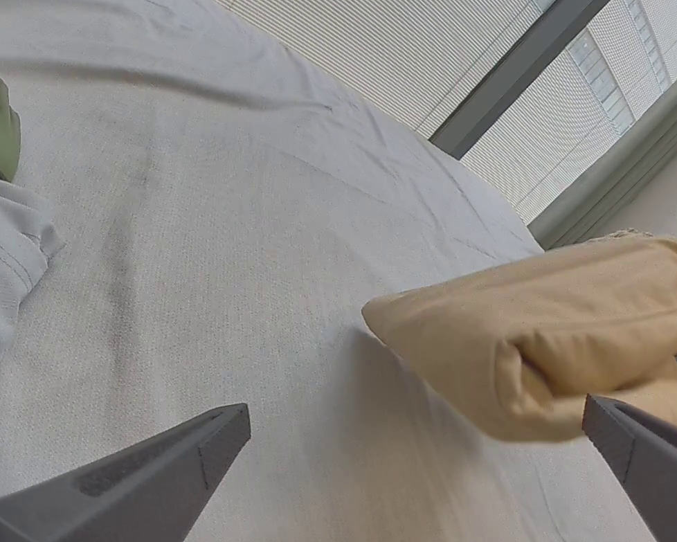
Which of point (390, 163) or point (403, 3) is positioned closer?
point (390, 163)

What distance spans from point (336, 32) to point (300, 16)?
130 millimetres

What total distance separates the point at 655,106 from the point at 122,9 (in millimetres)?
2123

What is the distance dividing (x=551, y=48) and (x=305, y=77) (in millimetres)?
983

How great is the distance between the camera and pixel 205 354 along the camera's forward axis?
0.238 m

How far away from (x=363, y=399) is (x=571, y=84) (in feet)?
5.204

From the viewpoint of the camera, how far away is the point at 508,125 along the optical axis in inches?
51.47

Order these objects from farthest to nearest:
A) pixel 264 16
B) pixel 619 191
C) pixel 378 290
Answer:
pixel 619 191 → pixel 264 16 → pixel 378 290

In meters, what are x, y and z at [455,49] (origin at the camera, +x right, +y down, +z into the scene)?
(0.417, -0.835, 1.141)

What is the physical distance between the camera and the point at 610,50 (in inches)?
42.35

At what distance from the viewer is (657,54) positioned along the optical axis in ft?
3.539

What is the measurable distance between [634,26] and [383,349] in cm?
177.5

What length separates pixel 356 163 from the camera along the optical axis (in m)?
0.620

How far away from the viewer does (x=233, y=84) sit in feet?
1.690

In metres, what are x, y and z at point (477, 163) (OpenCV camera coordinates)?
(0.596, -0.464, 1.427)

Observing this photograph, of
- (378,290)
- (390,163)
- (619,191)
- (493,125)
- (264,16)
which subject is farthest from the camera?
(619,191)

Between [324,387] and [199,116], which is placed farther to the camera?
[199,116]

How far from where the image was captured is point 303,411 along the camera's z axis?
0.254m

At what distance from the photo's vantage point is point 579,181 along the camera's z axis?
1528 millimetres

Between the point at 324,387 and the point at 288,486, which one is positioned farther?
the point at 324,387

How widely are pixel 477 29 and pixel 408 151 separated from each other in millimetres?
678

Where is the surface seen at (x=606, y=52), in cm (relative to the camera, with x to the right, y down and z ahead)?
(112.4, -93.1, 107.9)

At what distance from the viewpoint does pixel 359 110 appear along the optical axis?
88.9 centimetres
